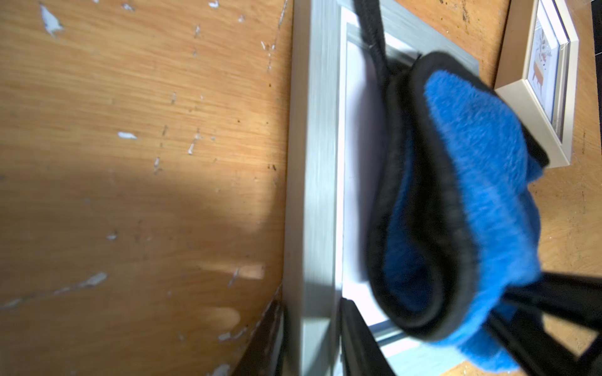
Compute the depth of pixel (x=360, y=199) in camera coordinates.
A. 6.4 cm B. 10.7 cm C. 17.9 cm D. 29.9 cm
B. 10.7 cm
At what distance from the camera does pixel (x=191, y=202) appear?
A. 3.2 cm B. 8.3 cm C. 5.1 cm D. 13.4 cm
B. 8.3 cm
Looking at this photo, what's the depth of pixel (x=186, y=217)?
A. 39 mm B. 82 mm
B. 82 mm
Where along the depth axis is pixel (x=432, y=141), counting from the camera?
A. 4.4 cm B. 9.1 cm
B. 9.1 cm
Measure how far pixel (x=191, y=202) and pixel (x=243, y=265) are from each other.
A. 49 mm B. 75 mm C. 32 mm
C. 32 mm
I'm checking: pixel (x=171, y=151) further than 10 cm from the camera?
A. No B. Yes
A. No
